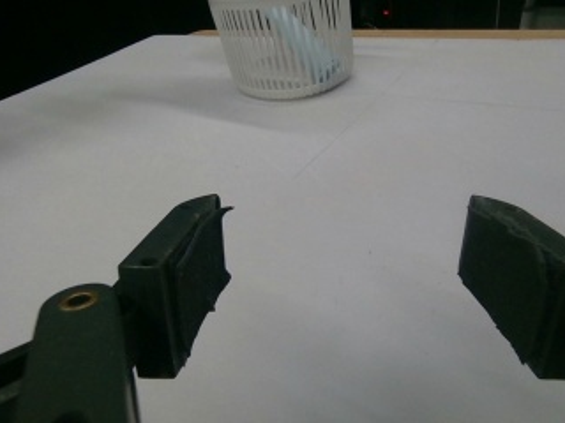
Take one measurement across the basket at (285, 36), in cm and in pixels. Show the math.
Real size ≈ 11.7 cm
Edges: (225, 49), (352, 49)
Size in pixels = 352 - 225 = 127 px
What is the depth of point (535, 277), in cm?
7.2
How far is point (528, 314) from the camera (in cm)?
7.5
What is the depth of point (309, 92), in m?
0.346
